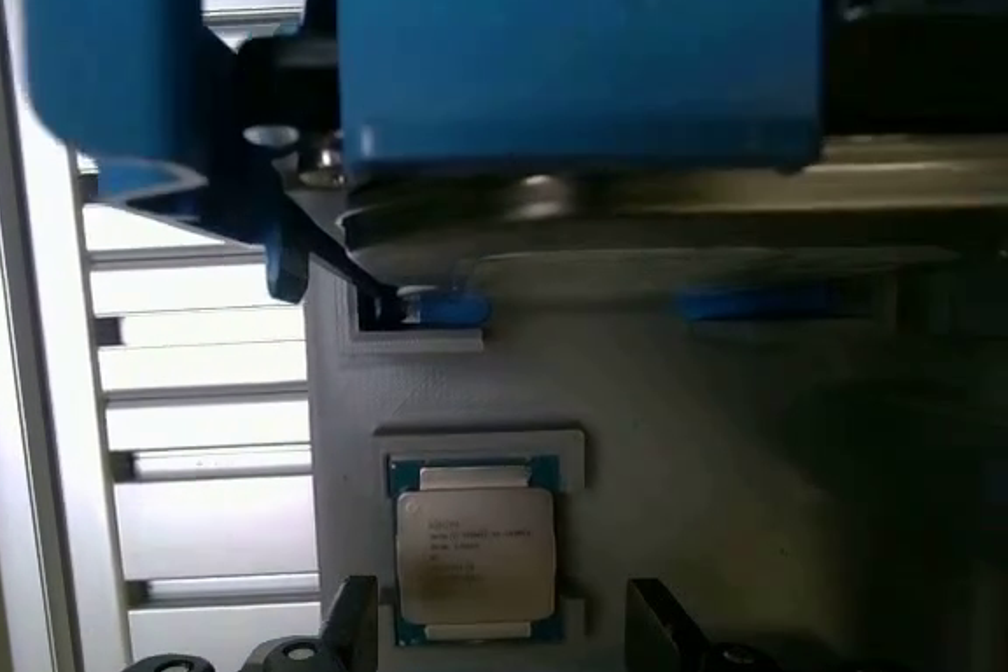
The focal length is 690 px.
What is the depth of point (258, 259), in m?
0.195
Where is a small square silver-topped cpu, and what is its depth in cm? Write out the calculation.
Location: (476, 548)
Opposite edges: (398, 558), (555, 553)
Apparent size = sqrt((555 - 398)^2 + (558 - 553)^2) = 157 px
Actual size: about 4.2 cm
Distance from the camera = focal length * actual size / apparent size = 690 * 4.2 / 157 = 18.5 cm
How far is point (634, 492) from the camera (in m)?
0.196
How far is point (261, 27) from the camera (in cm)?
18.8
